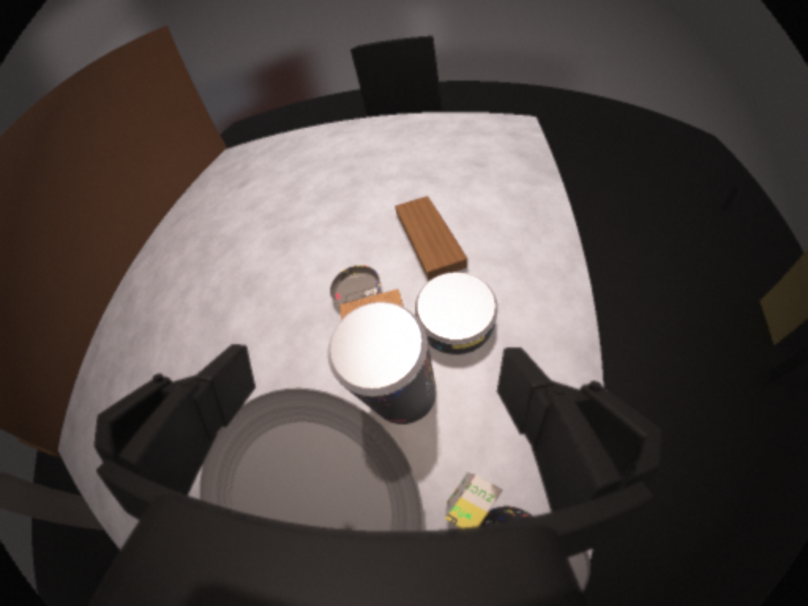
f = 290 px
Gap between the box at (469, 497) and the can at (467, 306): 11.7cm
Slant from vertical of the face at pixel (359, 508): 90°
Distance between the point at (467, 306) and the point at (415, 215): 17.3cm
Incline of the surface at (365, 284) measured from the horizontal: 0°
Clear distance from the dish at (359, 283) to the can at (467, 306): 5.2cm
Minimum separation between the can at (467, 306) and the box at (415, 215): 2.0cm
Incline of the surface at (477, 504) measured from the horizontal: 0°
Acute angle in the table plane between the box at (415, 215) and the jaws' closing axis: 73°
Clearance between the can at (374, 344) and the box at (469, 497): 6.7cm
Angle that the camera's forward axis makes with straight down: 34°
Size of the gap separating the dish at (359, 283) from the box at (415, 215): 5.4cm
